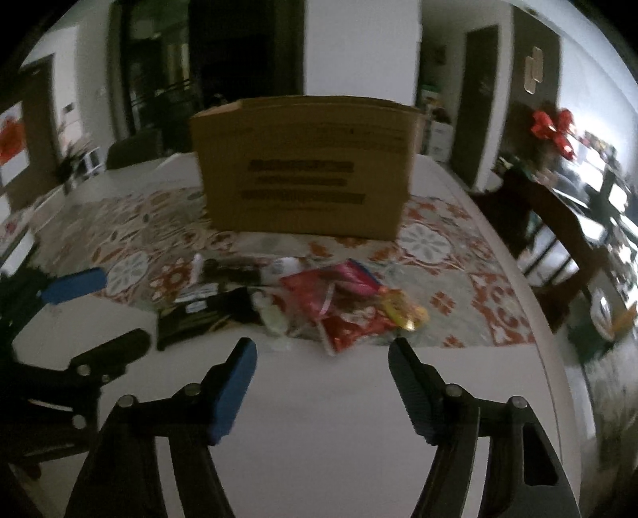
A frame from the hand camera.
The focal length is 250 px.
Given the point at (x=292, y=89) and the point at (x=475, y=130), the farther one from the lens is the point at (x=475, y=130).
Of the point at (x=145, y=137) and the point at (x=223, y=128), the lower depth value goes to the point at (x=223, y=128).
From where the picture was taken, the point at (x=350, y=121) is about 186 millimeters away.
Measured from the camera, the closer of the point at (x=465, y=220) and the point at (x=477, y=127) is the point at (x=465, y=220).
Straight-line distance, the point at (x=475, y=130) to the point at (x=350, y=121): 2983 millimeters.
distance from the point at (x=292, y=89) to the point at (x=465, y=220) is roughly 1395 millimeters
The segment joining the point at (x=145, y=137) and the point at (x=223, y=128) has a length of 800 millimeters.
